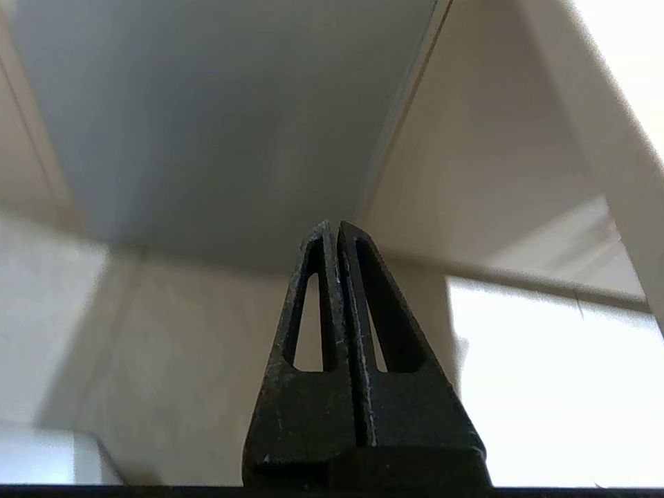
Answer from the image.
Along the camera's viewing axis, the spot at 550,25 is 15.2 in out.
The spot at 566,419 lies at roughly 43.2 in from the camera.
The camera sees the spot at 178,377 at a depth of 37.8 in.
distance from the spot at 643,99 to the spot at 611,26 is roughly 3.7 in
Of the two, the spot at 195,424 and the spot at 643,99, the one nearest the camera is the spot at 643,99.
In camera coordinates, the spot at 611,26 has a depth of 13.9 in.
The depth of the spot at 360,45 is 26.0 in.
